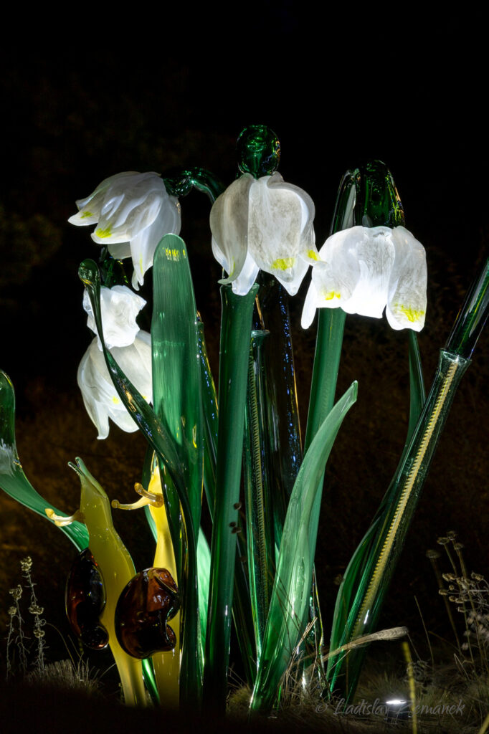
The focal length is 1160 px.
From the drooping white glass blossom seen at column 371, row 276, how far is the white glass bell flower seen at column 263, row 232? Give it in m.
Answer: Going straight from the drooping white glass blossom seen at column 371, row 276 to the white glass bell flower seen at column 263, row 232 covers 0.17 m.
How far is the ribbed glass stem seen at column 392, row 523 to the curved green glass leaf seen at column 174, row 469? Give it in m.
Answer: Straight-line distance, the ribbed glass stem seen at column 392, row 523 to the curved green glass leaf seen at column 174, row 469: 0.38 m.
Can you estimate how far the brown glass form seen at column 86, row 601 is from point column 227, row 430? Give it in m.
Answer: Straight-line distance, point column 227, row 430 to the brown glass form seen at column 86, row 601: 0.36 m.
